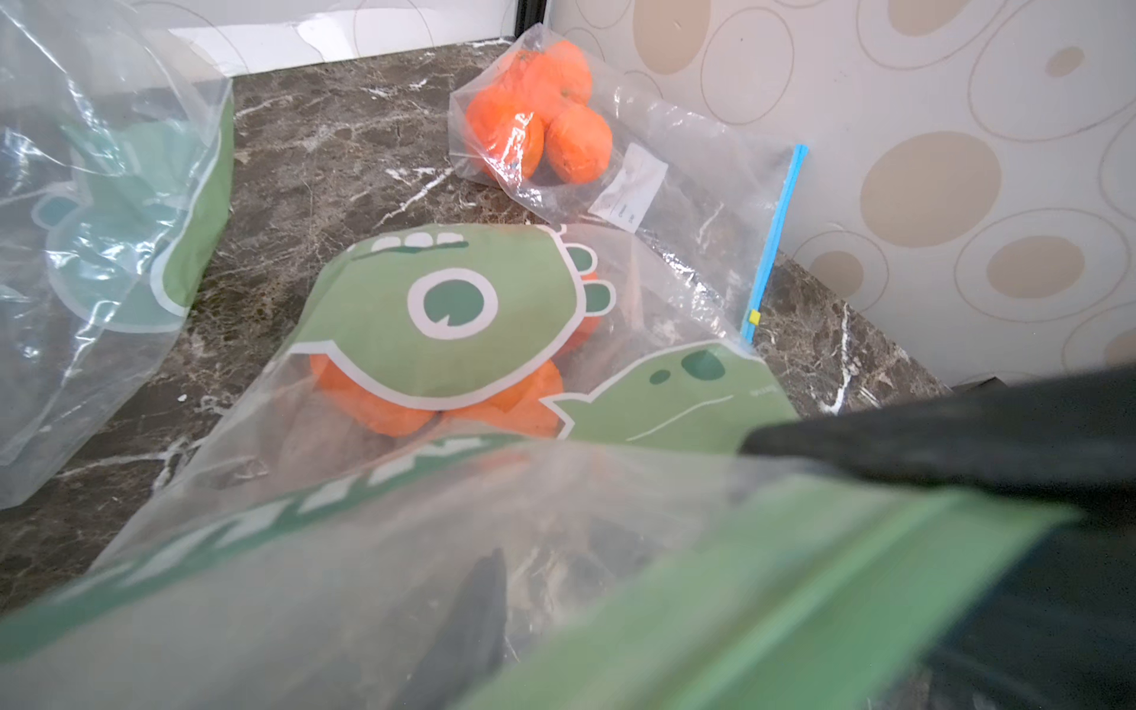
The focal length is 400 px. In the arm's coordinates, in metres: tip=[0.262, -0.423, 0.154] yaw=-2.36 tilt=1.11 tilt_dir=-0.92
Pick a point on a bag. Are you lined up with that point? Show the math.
Bag: pixel (454, 309)
Where the gripper would land if it went straight down: (494, 620)
Gap right in the image ≈ -0.042 m
Gap up in the image ≈ 0.126 m
Image right, in the arm's axes = (cos(yaw), sin(yaw)) = (cos(-2.36), sin(-2.36)) = (-0.710, -0.704)
Image up, in the arm's axes = (-sin(yaw), cos(yaw)) = (0.704, -0.710)
Move = gap right × image right + gap up × image up = -0.042 × (-0.710, -0.704) + 0.126 × (0.704, -0.710) = (0.119, -0.060) m
New position = tip + move = (0.262, -0.423) + (0.119, -0.060) = (0.381, -0.483) m
Distance to move = √(0.119² + (-0.060)²) = 0.133 m
Lined up (within 0.02 m)? 0.133 ≥ 0.02, so no
